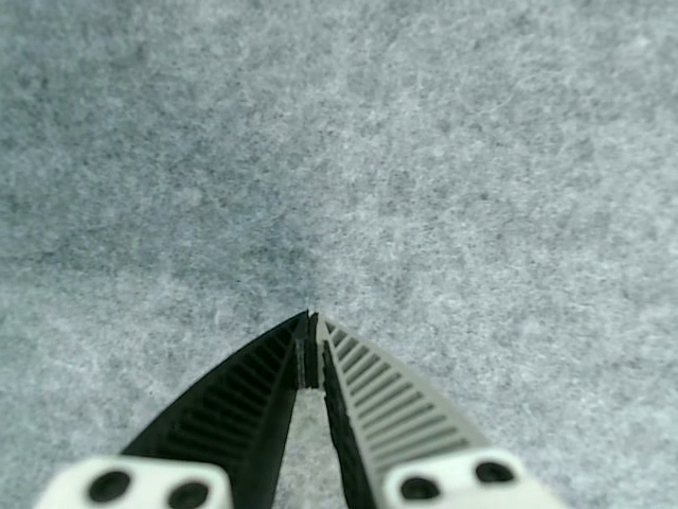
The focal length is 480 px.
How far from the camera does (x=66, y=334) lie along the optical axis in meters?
0.135

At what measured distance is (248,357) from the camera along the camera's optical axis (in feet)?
0.357

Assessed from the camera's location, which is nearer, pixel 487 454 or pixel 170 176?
pixel 487 454

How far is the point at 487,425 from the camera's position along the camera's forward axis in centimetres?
14.2

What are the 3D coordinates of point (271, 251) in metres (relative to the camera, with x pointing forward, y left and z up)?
(0.134, 0.016, 0.000)

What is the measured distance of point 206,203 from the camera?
131 mm

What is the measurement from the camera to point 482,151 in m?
0.130

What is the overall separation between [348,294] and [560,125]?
7.2cm

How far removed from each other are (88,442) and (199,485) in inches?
3.48

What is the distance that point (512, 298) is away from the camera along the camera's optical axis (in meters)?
0.136

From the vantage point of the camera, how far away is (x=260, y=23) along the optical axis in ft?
0.400

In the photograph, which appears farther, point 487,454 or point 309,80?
point 309,80

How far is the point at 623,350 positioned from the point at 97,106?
158 millimetres

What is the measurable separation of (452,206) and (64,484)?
106 millimetres

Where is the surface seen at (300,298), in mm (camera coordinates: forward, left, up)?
(137, 9, -14)

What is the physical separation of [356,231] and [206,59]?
0.194ft

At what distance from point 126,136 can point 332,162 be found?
0.054m

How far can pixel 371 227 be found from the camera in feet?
0.438

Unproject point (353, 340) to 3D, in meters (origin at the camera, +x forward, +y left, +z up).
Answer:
(0.113, -0.005, -0.021)

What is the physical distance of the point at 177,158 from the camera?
0.420 ft
